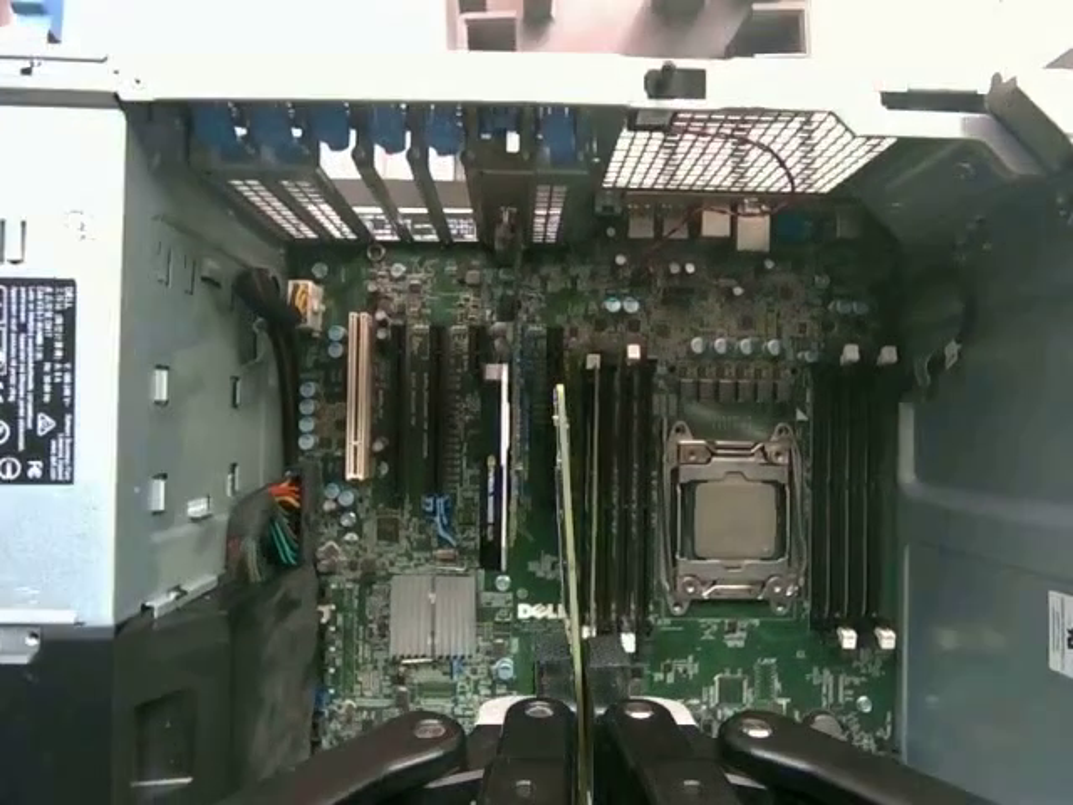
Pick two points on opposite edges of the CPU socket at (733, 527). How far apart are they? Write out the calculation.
Real span ~ 8.3 cm
Endpoints: (733, 441), (733, 599)
Apparent span = 599 - 441 = 158 px
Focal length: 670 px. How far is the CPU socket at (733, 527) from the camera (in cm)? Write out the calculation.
Distance = focal length * real span / apparent span = 670 * 8.3 / 158 = 35.2 cm
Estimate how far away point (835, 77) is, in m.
0.208
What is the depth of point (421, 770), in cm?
9.7
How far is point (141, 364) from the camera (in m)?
0.219
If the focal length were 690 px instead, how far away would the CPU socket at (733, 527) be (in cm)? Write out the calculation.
Distance = focal length * real span / apparent span = 690 * 8.3 / 158 = 36.2 cm
